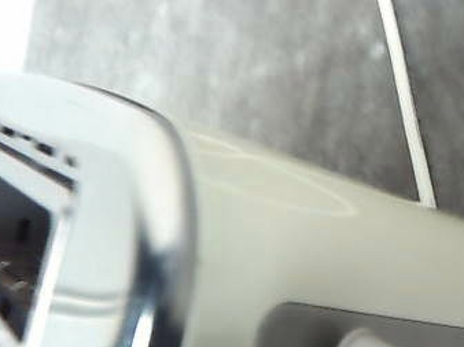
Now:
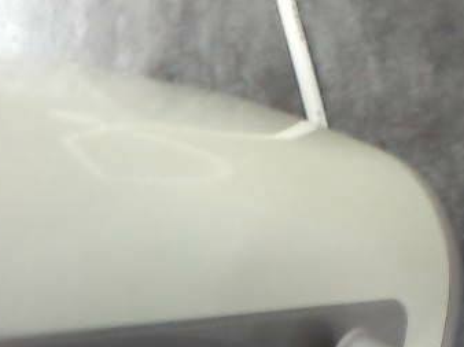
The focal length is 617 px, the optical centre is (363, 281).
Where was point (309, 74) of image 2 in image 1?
[424, 172]
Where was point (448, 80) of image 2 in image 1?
out of view
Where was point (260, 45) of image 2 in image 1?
[381, 149]
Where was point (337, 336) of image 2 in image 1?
moved
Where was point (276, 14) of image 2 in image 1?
[398, 126]
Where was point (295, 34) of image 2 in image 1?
[415, 142]
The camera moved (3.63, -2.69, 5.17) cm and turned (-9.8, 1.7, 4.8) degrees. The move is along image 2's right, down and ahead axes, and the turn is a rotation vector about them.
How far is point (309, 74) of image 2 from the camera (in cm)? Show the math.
Match in image 1: (424, 172)
Lens distortion: small
With the camera's turn undone = (424, 172) rotated by (9.8, -1.7, -4.8) degrees = (394, 55)
Disparity in x = 394 - 309 = 85 px
Pixels from centre = 394 - 363 = 31 px
Depth = (focal length · move right - pixels from centre · move ahead) / disparity = (617 · 3.63 - 31 · 5.17) / 85 = (2239.71 - 160.27) / 85 = 2079.44 / 85 = 24.5 cm
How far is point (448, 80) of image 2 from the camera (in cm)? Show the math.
Match in image 1: out of view, so can't triangulate
Depth by eye ≈ 20.3 cm
